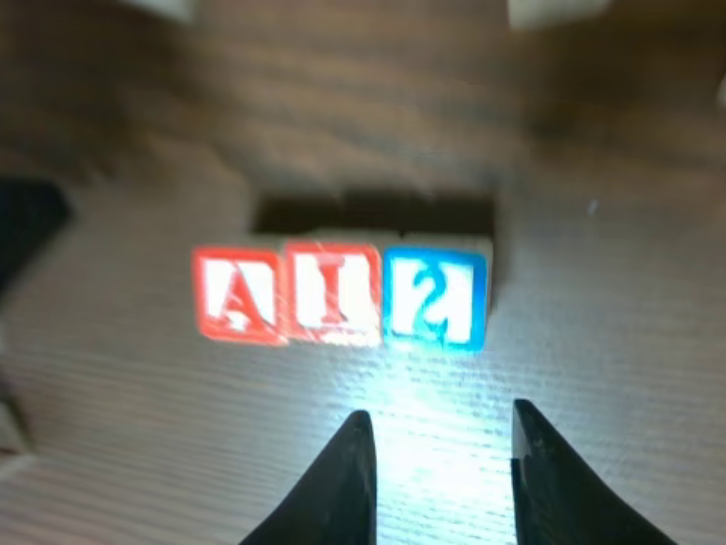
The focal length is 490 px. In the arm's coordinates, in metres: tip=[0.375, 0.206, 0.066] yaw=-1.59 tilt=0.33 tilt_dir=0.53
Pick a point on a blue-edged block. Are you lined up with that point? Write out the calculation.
Blue-edged block: at (434, 277)
Where the gripper would land: (457, 367)
Offset right in the image ≈ -0.006 m
Offset up in the image ≈ 0.026 m
Image right, in the arm's axes = (cos(yaw), sin(yaw)) = (cos(-1.59), sin(-1.59)) = (-0.019, -1.000)
Image up, in the arm's axes = (-sin(yaw), cos(yaw)) = (1.000, -0.019)
Move = offset right · image right + offset up · image up = -0.006 · (-0.019, -1.000) + 0.026 · (1.000, -0.019) = (0.026, 0.006) m
New position = tip + move = (0.375, 0.206) + (0.026, 0.006) = (0.401, 0.212) m
Length of the move = √(0.026² + 0.006²) = 0.027 m
Lined up (within 0.02 m)? 0.027 ≥ 0.02, so no
